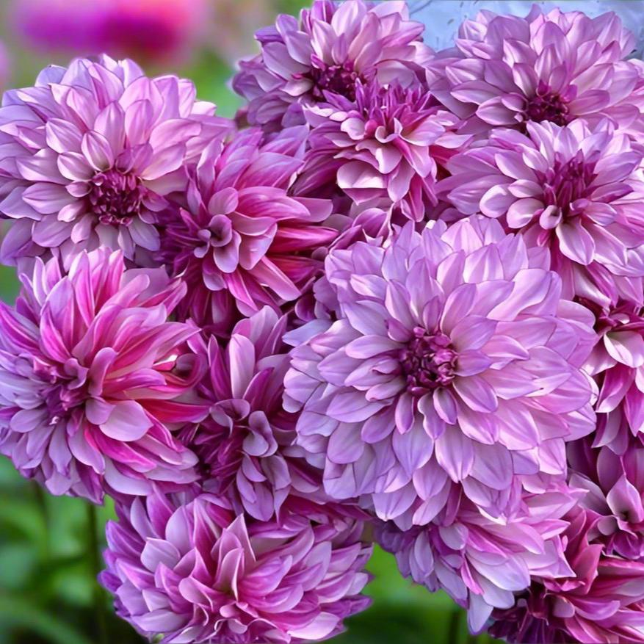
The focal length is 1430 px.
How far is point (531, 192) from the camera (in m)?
0.586
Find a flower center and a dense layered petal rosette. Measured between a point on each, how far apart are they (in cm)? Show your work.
Flower center: pixel (428, 362), depth ~ 55.1 cm
Dense layered petal rosette: pixel (441, 371), depth ~ 54.7 cm
Gap across the image ~ 0.6 cm
Depth gap = 55.1 - 54.7 = 0.4 cm
Distance = sqrt(gap across the image**2 + depth gap**2) = sqrt(0.6**2 + 0.4**2) = 0.7 cm
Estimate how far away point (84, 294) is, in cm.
56.7
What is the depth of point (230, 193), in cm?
58.6
